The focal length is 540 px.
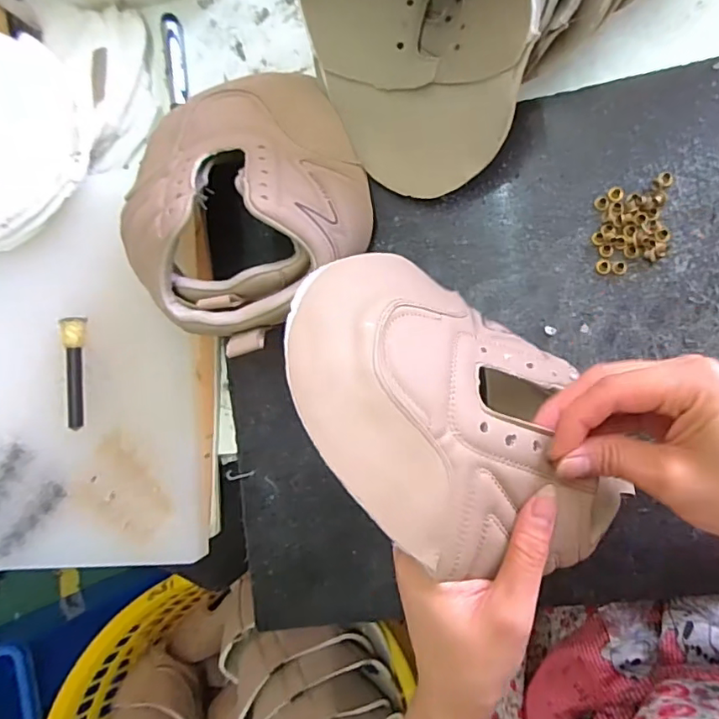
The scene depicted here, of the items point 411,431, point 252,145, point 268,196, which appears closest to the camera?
point 411,431

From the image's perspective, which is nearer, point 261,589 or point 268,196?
point 268,196

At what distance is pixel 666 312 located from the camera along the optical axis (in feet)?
1.071

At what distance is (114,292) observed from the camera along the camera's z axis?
0.446 m

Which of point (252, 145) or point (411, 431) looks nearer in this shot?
point (411, 431)

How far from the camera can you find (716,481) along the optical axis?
200mm

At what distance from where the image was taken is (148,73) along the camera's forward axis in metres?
0.450

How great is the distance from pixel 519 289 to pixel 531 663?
0.944 feet

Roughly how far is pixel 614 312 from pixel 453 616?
0.706 feet

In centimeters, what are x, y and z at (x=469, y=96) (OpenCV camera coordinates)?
(7.2, -17.0, 32.6)

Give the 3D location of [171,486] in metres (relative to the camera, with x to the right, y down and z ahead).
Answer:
(-0.133, 0.091, 0.433)

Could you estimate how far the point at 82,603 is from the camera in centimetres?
130.7

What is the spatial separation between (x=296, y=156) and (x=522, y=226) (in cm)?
16.0

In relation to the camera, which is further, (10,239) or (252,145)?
(10,239)

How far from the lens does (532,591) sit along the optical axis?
0.772 ft

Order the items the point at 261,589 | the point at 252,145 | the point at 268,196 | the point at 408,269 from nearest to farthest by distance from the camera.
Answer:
the point at 408,269
the point at 268,196
the point at 252,145
the point at 261,589

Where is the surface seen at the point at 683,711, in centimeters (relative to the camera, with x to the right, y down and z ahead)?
(13.4, 14.3, 21.4)

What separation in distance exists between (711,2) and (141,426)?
519mm

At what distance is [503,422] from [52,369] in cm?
35.1

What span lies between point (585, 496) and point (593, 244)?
0.573 ft

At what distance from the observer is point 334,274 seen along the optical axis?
25.1 cm

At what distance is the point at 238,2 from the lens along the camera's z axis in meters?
0.433

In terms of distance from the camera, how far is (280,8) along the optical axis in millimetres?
425
